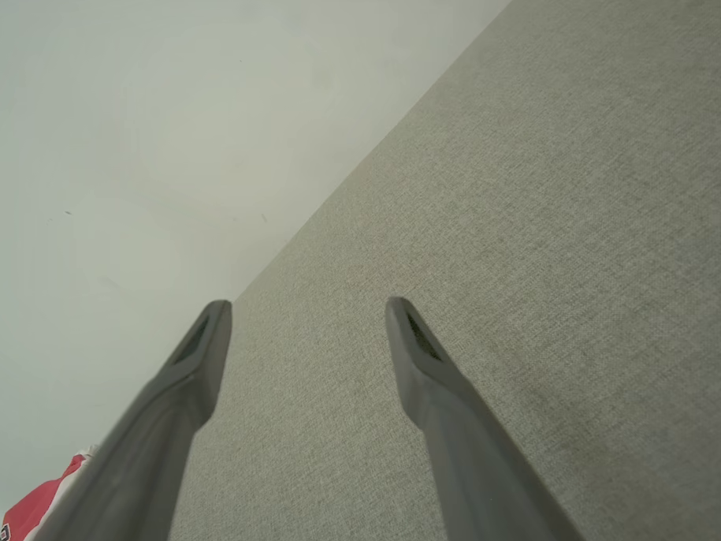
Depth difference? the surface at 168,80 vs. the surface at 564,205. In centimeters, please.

31.7

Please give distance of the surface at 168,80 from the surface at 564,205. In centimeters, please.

53.3

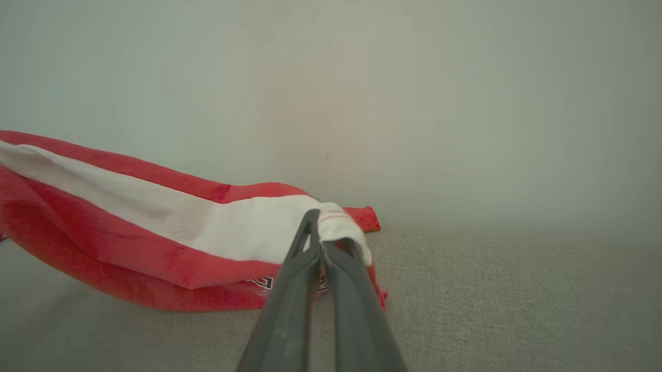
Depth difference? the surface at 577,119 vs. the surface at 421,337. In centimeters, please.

13.3

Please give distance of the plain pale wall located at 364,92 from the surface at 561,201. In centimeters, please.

30.8

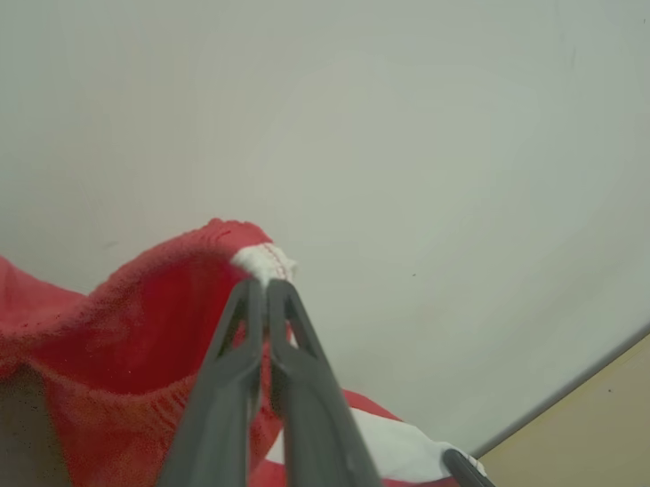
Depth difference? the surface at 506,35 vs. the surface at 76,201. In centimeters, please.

16.1

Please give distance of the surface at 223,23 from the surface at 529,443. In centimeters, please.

122.0

